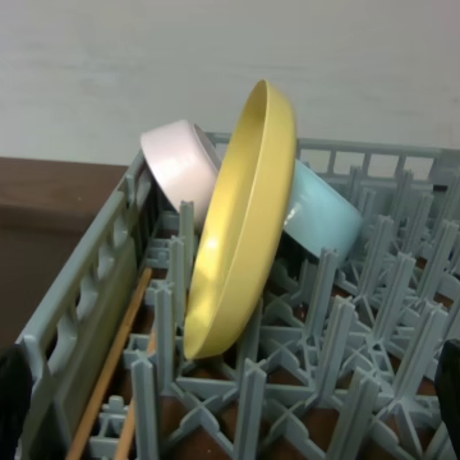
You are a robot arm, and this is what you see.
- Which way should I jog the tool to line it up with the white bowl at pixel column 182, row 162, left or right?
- left
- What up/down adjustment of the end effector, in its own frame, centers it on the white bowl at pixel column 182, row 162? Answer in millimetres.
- down 28 millimetres
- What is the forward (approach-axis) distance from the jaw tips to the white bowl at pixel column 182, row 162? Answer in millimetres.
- about 283 millimetres
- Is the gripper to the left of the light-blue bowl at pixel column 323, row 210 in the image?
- yes
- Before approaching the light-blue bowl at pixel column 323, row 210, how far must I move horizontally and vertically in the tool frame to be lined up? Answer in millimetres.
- right 75 millimetres, then down 49 millimetres
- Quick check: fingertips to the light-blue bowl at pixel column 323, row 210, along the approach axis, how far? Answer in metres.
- about 0.226 metres
